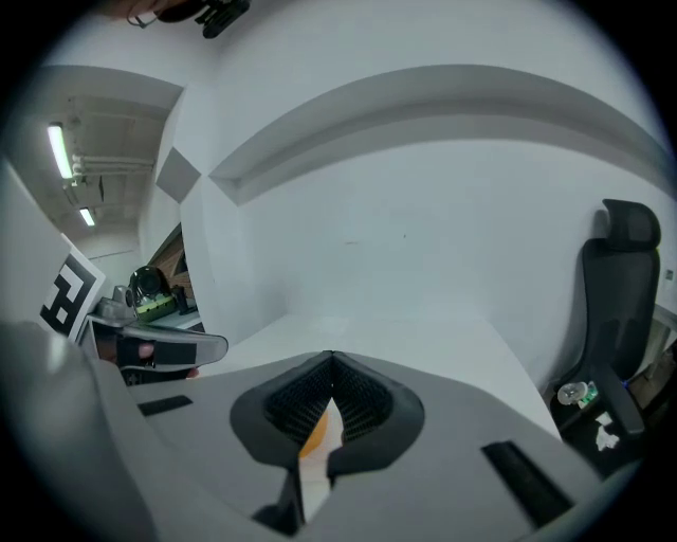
distance camera to the point at <306, 303> ... 65.7 centimeters
measured depth of the point at <390, 336> ... 44.0 centimeters
distant one of the point at <467, 255>, the point at <351, 304> ... the point at <351, 304>
